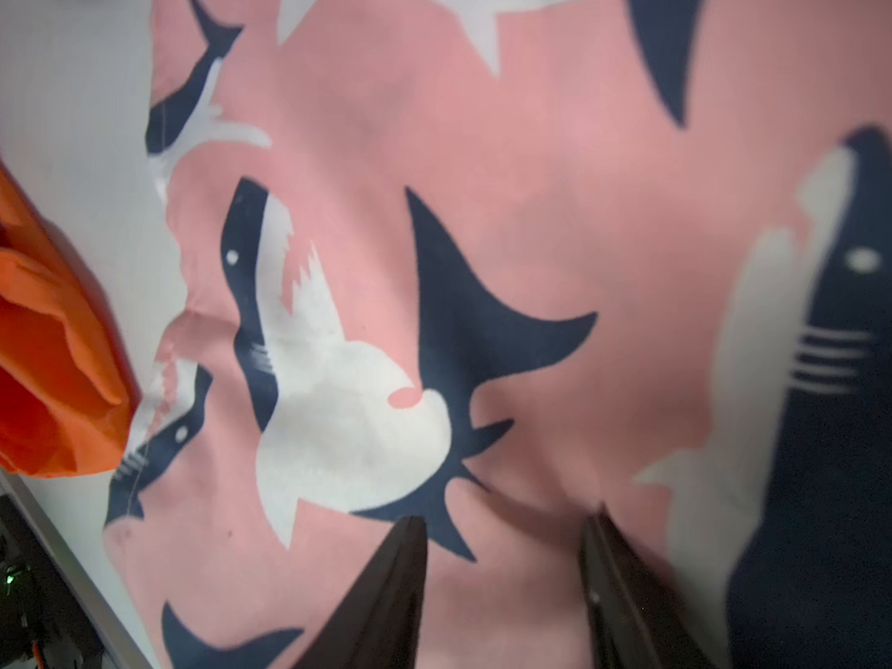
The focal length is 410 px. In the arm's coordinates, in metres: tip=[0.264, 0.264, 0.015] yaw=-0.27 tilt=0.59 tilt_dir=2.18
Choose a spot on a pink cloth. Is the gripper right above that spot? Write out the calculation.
Pink cloth: at (548, 193)
Spot straight below the gripper: (519, 518)
Error right in the picture ≈ 0.008 m
Error up in the picture ≈ 0.072 m
Picture right, in the arm's axes = (cos(yaw), sin(yaw)) = (cos(-0.27), sin(-0.27)) = (0.964, -0.267)
Picture up, in the arm's axes = (-sin(yaw), cos(yaw)) = (0.267, 0.964)
Move = error right · picture right + error up · picture up = 0.008 · (0.964, -0.267) + 0.072 · (0.267, 0.964) = (0.027, 0.067) m
Target = tip + move = (0.264, 0.264) + (0.027, 0.067) = (0.291, 0.331) m
Length of the move = √(0.027² + 0.067²) = 0.072 m
Lined up (within 0.02 m)? 0.072 ≥ 0.02, so no
